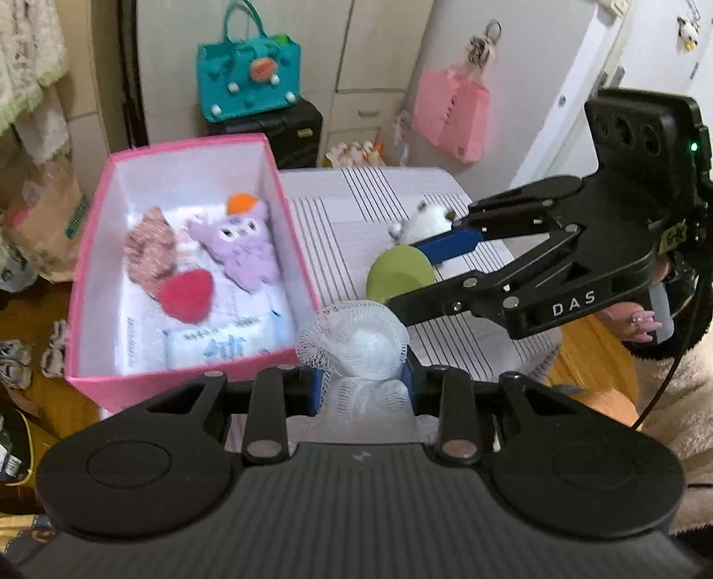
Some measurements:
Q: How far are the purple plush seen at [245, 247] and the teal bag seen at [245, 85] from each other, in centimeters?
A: 65.6 cm
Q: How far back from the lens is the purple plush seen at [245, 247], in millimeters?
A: The camera is 349 mm from the purple plush seen at [245, 247].
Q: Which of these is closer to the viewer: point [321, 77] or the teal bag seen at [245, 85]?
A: The teal bag seen at [245, 85] is nearer the lens.
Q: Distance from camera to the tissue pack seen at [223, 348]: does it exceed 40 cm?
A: no
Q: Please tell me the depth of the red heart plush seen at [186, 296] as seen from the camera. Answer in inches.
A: Roughly 11.7 in.
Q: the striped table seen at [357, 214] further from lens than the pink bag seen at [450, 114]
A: no
